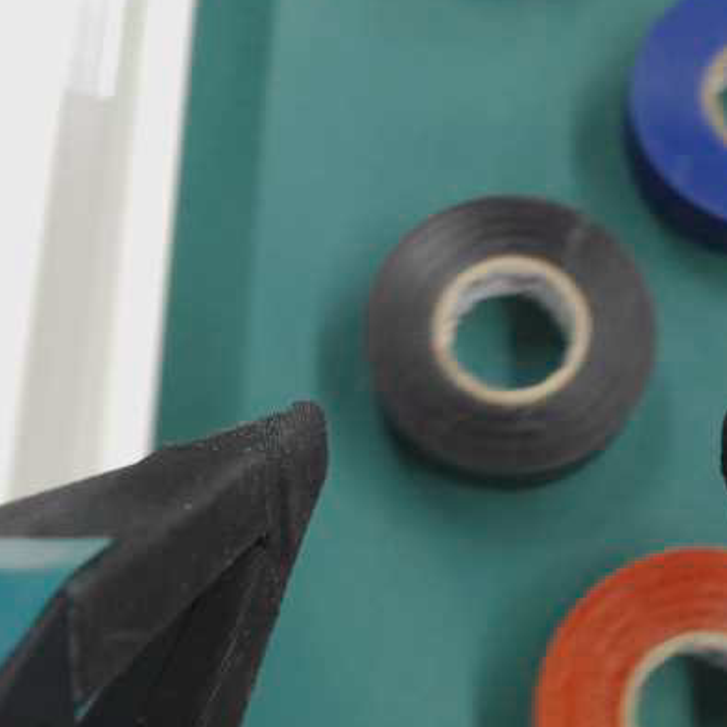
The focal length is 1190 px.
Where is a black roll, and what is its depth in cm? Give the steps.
Location: (414, 345)
Edges: (366, 339), (655, 339)
Size in the image = 655 - 366 = 289 px
Physical size ≈ 6.9 cm
Distance from the camera = focal length × physical size / size in the image = 1190 × 6.9 / 289 = 28.4 cm
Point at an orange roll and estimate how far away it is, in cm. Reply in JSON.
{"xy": [591, 685], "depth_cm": 25.9}
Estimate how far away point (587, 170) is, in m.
0.318
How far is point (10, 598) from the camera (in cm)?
9.2
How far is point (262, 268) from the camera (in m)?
0.303
